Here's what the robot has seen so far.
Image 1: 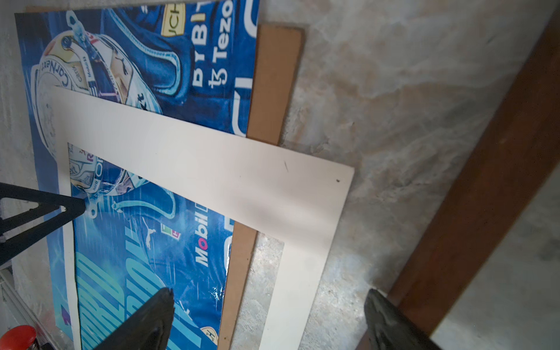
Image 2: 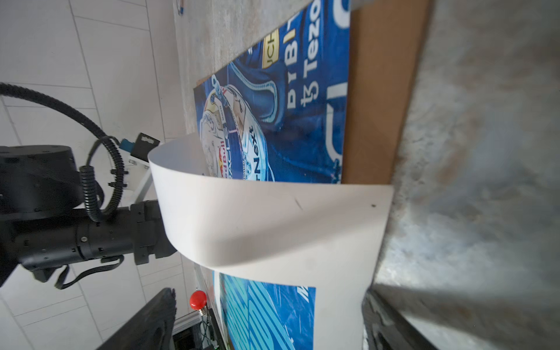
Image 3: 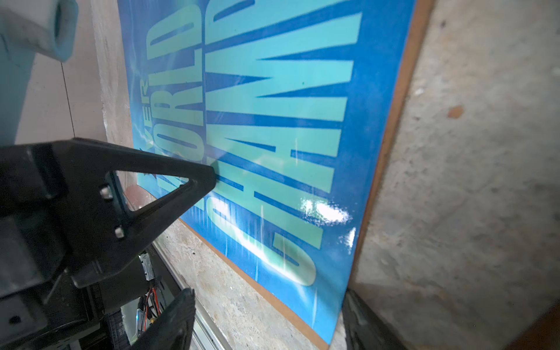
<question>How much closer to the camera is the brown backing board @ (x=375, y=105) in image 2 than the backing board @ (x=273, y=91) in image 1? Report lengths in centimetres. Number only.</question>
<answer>3</answer>
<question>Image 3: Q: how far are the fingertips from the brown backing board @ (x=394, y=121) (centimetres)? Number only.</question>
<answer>9</answer>
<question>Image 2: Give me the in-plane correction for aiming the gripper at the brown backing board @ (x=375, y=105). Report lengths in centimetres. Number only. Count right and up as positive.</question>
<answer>+4, +8</answer>
